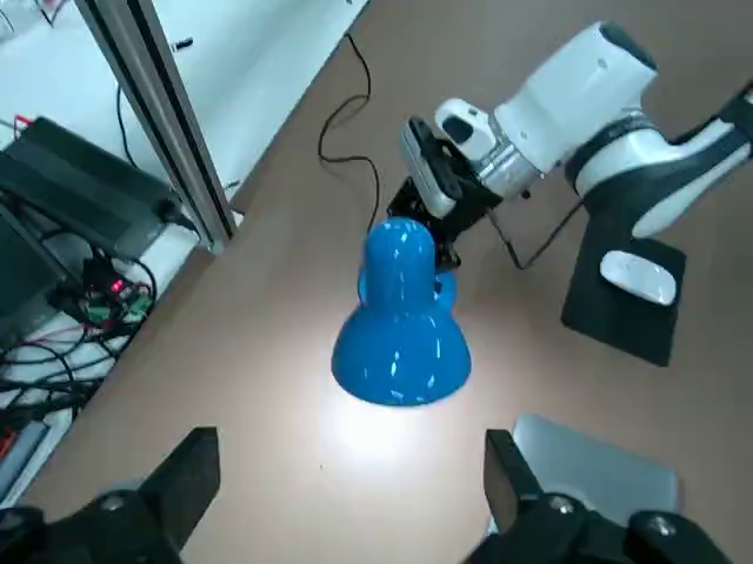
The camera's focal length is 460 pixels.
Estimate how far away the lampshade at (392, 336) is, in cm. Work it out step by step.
Physical size: about 12.1 cm
Edge pixels: (363, 246), (415, 406)
Apparent size = sqrt((415 - 363)^2 + (406 - 246)^2) = 168 px
Depth = focal length * physical size / apparent size = 460 * 12.1 / 168 = 33.1 cm
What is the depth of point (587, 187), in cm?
48.0
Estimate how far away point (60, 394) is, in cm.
56.2
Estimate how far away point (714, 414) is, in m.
0.62
